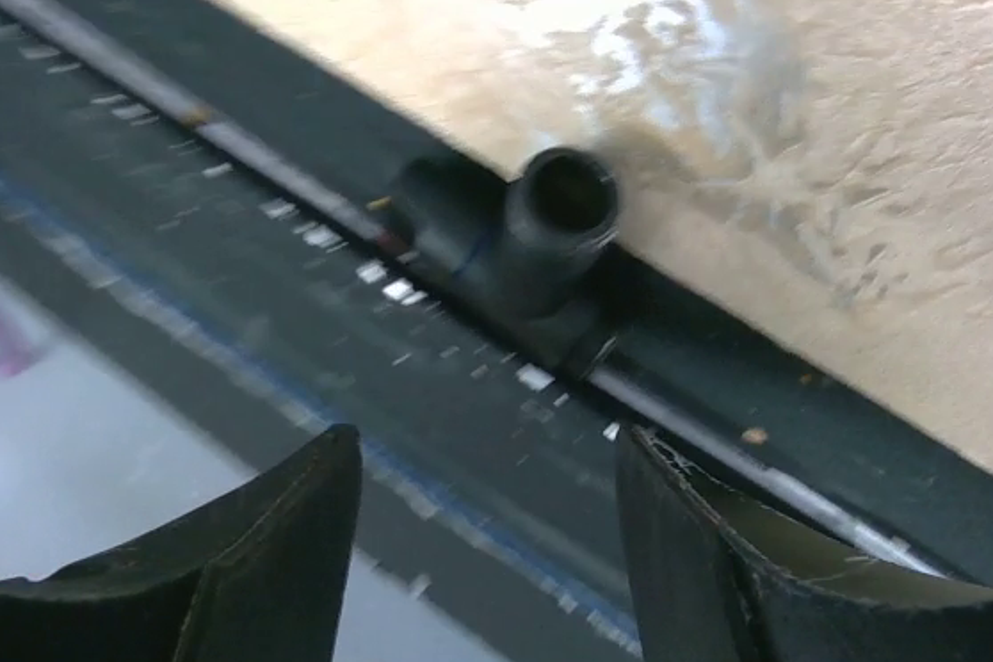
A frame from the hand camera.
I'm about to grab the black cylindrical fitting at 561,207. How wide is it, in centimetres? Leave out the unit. 2.0
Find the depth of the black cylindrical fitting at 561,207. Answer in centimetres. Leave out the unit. 13.0
